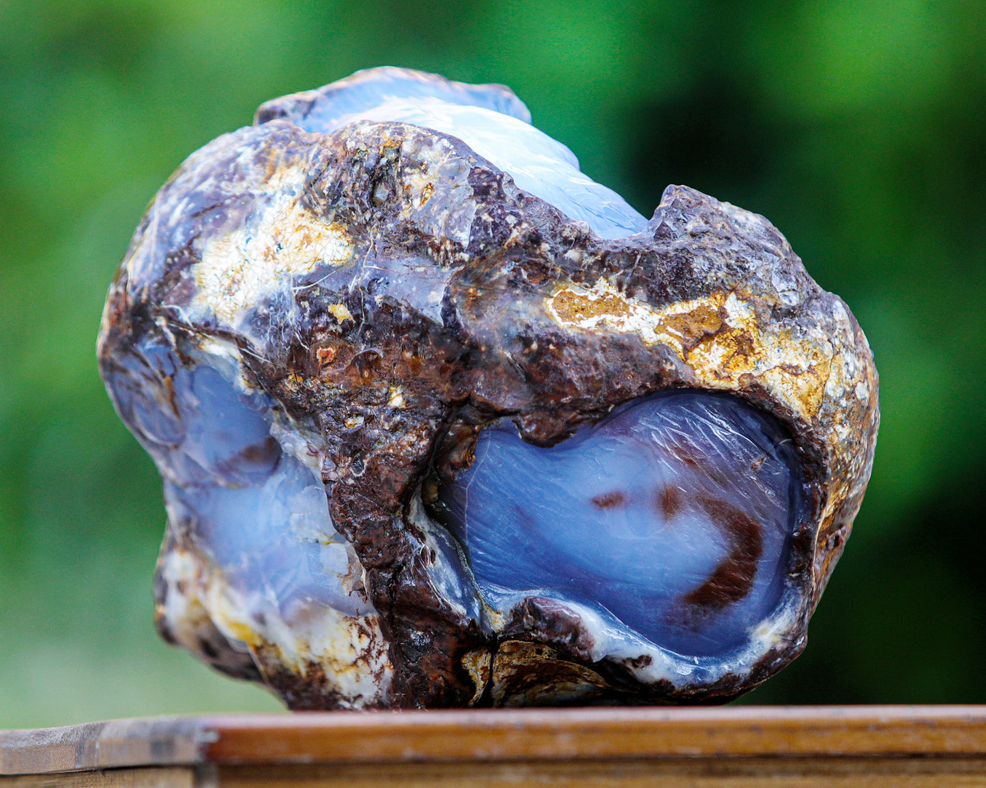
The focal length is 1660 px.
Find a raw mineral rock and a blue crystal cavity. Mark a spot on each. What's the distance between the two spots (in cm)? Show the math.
Raw mineral rock: at (477, 411), depth ≈ 25.2 cm
Blue crystal cavity: at (638, 518), depth ≈ 25.9 cm
Gap in the image plane ≈ 3.0 cm
Depth gap = 25.9 - 25.2 = 0.7 cm
Distance = sqrt(gap in the image plane^2 + depth gap^2) = sqrt(3.0^2 + 0.7^2) = 3.1 cm
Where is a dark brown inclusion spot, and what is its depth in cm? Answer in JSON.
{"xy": [733, 562], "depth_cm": 26.1}
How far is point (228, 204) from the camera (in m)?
0.273
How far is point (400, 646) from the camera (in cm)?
26.3
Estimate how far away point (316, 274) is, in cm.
25.8
